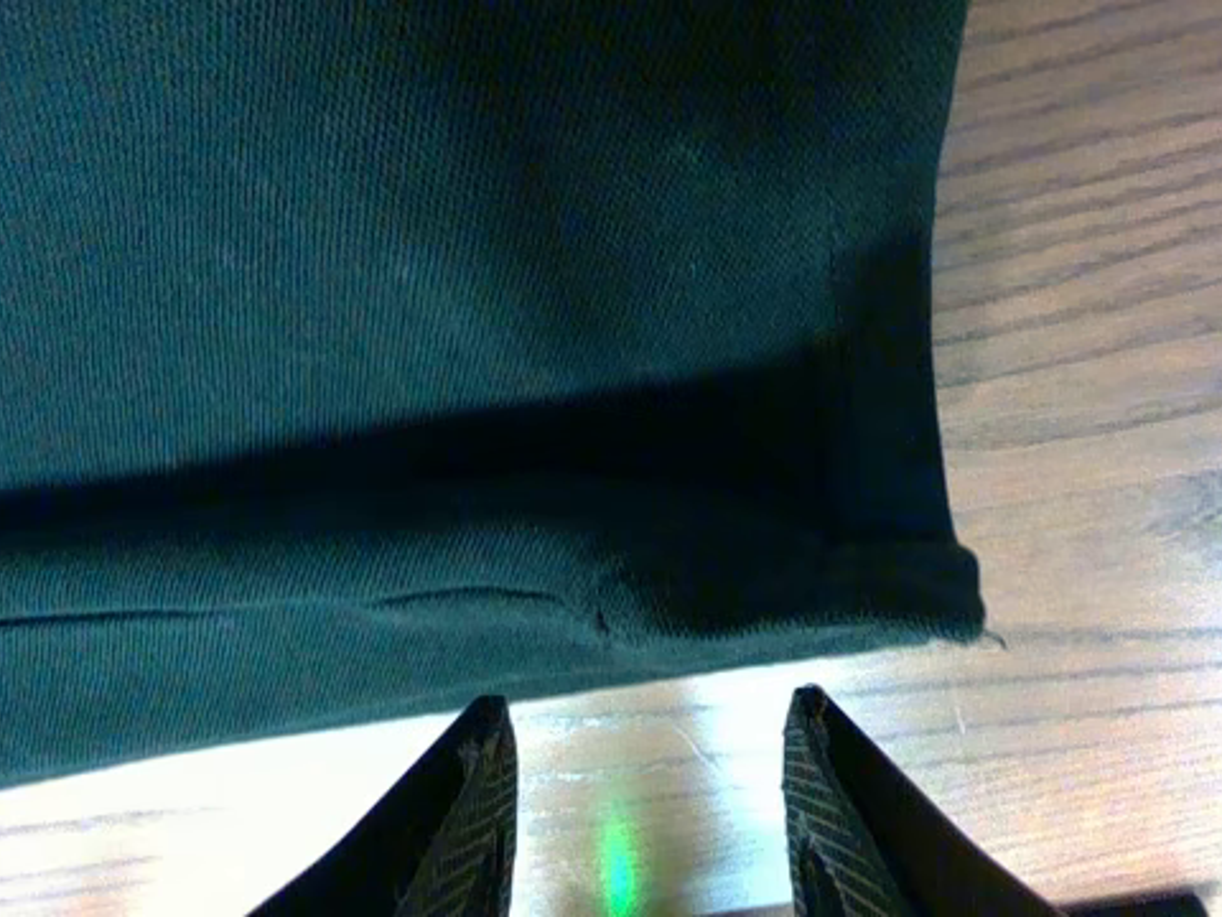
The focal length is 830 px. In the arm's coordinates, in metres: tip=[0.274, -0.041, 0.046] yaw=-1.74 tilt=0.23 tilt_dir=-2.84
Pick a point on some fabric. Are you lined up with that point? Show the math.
Fabric: pixel (388, 383)
Where the gripper would land: (614, 509)
Offset right in the image ≈ -0.033 m
Offset up in the image ≈ 0.018 m
Image right, in the arm's axes = (cos(yaw), sin(yaw)) = (cos(-1.74), sin(-1.74)) = (-0.168, -0.986)
Image up, in the arm's axes = (-sin(yaw), cos(yaw)) = (0.986, -0.168)
Move = offset right × image right + offset up × image up = -0.033 × (-0.168, -0.986) + 0.018 × (0.986, -0.168) = (0.023, 0.030) m
Target = tip + move = (0.274, -0.041) + (0.023, 0.030) = (0.297, -0.011) m
Length of the move = √(0.023² + 0.030²) = 0.038 m
Lined up (within 0.02 m)? 0.038 ≥ 0.02, so no
